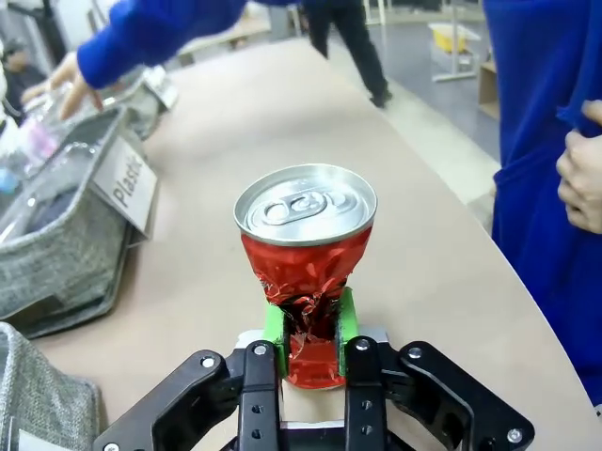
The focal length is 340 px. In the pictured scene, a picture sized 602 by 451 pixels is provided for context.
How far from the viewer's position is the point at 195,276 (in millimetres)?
274

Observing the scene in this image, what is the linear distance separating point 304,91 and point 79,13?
3.73m

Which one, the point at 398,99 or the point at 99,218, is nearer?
the point at 99,218

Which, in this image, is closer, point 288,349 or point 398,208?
point 288,349

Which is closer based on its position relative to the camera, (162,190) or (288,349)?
(288,349)

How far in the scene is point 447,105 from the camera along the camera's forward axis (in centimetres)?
215.5

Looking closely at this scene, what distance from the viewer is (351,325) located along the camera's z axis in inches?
4.91

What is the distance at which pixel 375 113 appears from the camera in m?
0.43

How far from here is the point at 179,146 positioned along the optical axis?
1.527ft

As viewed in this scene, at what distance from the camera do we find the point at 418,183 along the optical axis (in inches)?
12.22

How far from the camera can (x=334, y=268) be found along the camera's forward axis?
4.68 inches

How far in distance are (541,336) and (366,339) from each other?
0.503 feet

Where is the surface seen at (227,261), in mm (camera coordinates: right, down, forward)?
(-62, 24, 280)

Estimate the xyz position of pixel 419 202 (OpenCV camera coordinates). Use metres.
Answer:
(0.104, -0.027, 0.291)

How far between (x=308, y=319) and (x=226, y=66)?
76.0 cm

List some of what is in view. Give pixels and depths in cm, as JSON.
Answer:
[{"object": "dented red can", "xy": [306, 272], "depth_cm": 11.8}]

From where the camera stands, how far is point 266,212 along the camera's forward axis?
12.3 centimetres

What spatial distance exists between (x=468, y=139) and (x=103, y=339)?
6.792 ft
